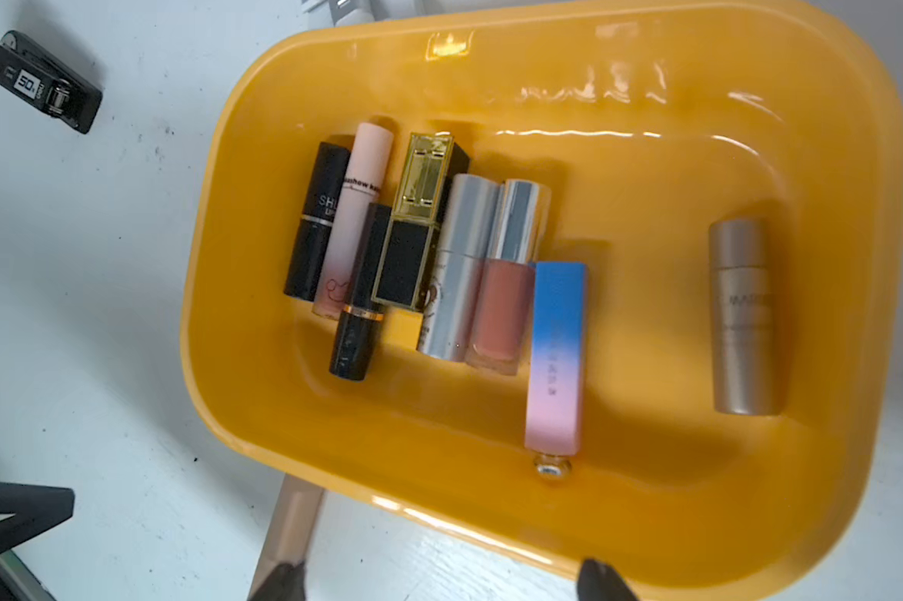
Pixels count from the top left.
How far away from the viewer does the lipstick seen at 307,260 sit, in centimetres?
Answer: 25.8 cm.
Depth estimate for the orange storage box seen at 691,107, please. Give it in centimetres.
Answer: 19.4 cm.
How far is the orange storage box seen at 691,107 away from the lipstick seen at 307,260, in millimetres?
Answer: 179 mm.
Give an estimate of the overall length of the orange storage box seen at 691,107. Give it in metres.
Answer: 0.241 m.
